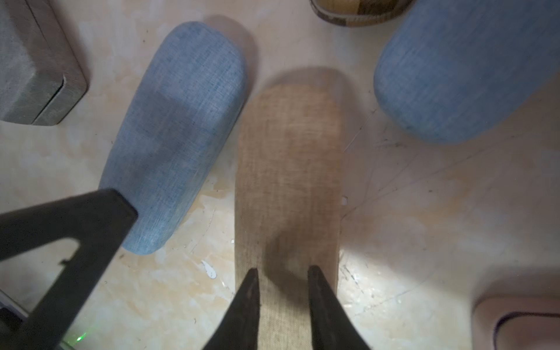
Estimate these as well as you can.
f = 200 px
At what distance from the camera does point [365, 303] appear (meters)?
The camera sees point [365, 303] at a depth of 0.131 m.
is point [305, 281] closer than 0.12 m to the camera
Yes
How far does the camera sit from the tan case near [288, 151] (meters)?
In camera coordinates, the tan case near [288, 151] has a depth of 0.102 m.
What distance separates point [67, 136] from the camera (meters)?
From the lens, point [67, 136] is about 0.194 m away.
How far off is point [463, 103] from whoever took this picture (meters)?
Point [463, 103] lies at roughly 0.085 m from the camera.
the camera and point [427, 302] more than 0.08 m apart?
Yes
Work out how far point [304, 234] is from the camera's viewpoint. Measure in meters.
Point [304, 234] lies at roughly 0.100 m from the camera.
